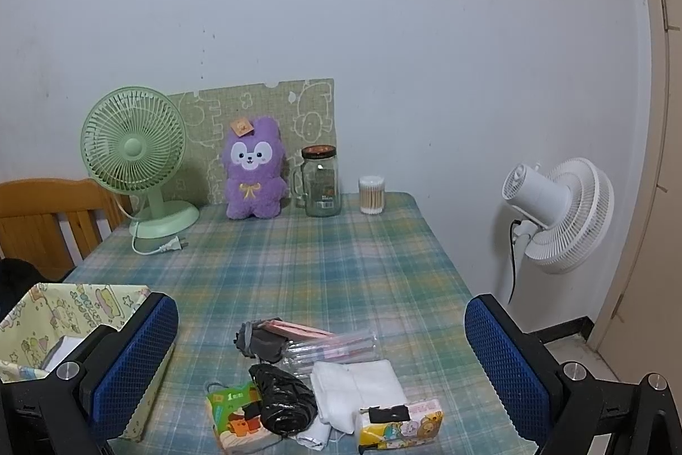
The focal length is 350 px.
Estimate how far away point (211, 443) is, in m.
0.258
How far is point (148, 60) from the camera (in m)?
0.702
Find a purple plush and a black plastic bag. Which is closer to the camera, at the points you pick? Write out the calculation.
Purple plush: pixel (254, 157), depth ~ 71.6 cm
Black plastic bag: pixel (288, 402), depth ~ 26.3 cm
Depths: 26.3 < 71.6
Closer: black plastic bag
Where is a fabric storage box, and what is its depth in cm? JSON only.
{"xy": [55, 311], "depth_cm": 34.8}
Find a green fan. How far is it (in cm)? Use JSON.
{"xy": [132, 132], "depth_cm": 56.4}
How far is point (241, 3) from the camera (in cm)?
66.9
